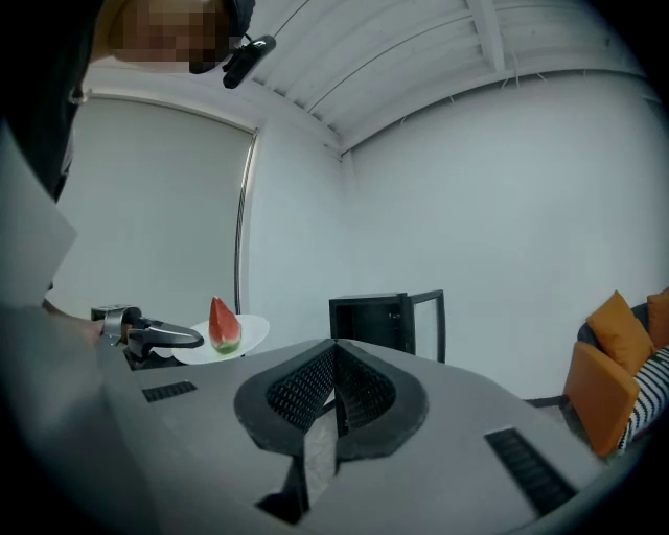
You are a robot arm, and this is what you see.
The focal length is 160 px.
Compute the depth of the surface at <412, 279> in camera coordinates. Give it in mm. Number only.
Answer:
1240
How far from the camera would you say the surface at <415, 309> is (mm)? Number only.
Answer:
710
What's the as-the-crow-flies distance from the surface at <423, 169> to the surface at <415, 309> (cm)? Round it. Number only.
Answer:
121
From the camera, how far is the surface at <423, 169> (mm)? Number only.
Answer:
1164
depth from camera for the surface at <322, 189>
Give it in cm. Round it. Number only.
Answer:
145
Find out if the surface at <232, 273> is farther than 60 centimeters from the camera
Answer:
yes
